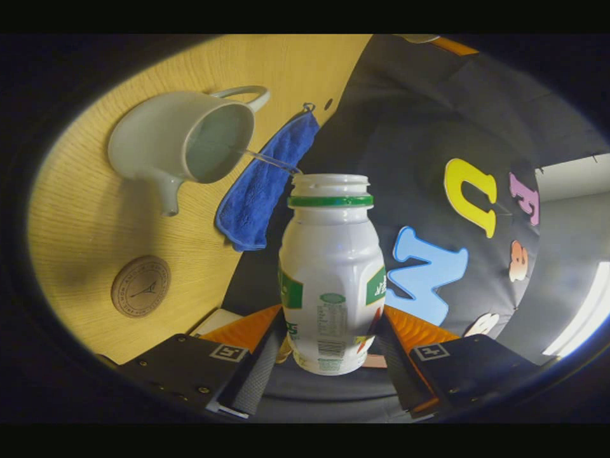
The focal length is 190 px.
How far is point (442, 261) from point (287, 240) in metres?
0.597

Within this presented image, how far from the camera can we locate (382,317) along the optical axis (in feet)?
0.362

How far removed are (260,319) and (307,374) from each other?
23.24 inches

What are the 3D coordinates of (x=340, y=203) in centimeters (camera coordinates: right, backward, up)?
(1.6, -8.7, 1.4)

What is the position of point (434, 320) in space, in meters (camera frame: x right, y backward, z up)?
(0.462, -0.482, -0.362)

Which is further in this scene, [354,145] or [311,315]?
[354,145]

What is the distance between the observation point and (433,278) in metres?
0.491

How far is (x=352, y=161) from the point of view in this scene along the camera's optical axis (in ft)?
1.819

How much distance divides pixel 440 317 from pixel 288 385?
616 mm

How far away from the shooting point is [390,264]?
1.772ft

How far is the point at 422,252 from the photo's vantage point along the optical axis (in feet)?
1.637

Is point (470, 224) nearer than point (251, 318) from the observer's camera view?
No

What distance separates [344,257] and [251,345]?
0.236ft

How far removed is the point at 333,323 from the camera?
93 mm

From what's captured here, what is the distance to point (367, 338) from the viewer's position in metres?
0.103

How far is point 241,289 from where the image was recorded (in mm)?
521

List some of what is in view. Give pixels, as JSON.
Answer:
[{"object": "thin stream", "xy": [266, 159]}, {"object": "water bottle", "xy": [332, 273]}, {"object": "counter", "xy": [94, 235]}, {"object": "open teapot", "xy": [180, 141]}, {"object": "round coaster", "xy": [140, 295]}]

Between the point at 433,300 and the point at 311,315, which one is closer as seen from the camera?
the point at 311,315
